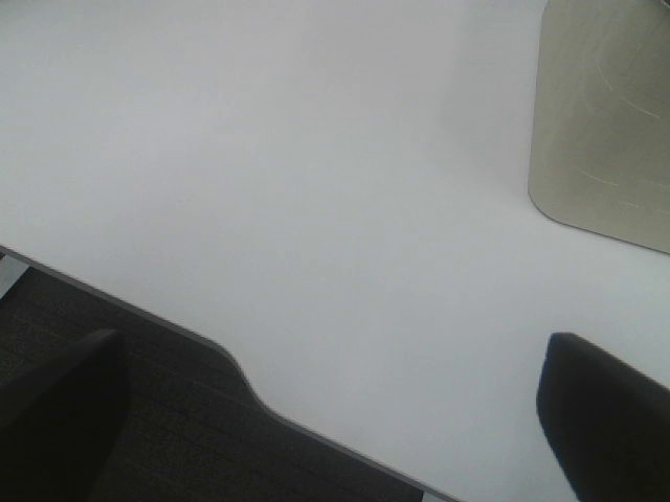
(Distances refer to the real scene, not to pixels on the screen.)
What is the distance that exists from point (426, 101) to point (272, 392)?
30.0cm

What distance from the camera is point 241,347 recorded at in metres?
0.339

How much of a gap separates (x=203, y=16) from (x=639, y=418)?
52.7cm

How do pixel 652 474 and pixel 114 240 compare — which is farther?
pixel 114 240

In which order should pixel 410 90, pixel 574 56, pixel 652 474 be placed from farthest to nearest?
pixel 410 90, pixel 574 56, pixel 652 474

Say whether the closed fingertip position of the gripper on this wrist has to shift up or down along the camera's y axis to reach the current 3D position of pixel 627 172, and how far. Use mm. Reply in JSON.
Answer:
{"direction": "up", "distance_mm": 72}

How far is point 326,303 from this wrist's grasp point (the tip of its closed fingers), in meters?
0.243

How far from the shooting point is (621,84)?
0.984 feet

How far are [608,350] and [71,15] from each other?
21.21 inches

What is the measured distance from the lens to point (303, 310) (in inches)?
14.09

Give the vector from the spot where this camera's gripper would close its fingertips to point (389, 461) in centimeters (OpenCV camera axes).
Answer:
(3.2, 10.4, 19.1)

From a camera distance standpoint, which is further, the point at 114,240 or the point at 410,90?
the point at 410,90

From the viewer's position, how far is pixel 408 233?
0.404 m

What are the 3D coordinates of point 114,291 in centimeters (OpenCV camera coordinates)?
(-14.6, 3.9, 35.0)

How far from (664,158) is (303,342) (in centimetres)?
25.7

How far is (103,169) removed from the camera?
0.404m

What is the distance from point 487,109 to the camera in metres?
0.491

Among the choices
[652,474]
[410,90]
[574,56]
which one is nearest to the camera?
[652,474]

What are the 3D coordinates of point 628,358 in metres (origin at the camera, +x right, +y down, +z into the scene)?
(0.203, 0.087, 0.367)

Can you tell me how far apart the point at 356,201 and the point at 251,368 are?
155 millimetres

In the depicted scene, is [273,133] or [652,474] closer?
[652,474]

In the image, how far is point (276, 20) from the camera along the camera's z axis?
0.527 m

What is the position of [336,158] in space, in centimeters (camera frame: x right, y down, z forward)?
(0.1, -6.2, 43.7)

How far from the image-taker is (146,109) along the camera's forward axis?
444 mm

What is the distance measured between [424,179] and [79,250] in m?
0.267

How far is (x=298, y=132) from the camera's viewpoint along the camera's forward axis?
1.472 ft

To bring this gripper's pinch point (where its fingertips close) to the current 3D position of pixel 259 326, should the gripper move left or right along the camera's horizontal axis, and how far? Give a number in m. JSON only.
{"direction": "left", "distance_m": 0.051}
